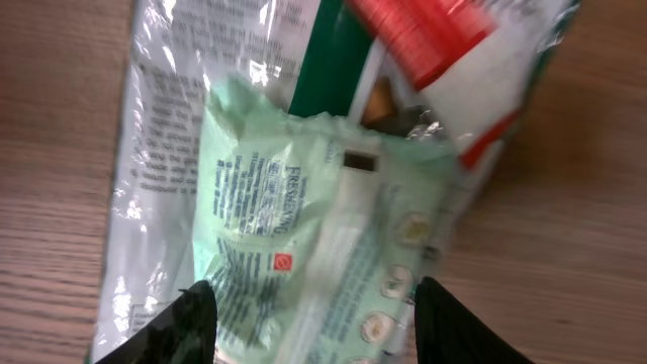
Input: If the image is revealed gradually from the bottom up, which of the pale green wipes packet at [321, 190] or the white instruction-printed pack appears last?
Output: the white instruction-printed pack
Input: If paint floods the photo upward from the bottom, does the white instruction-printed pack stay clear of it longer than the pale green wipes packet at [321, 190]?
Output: yes
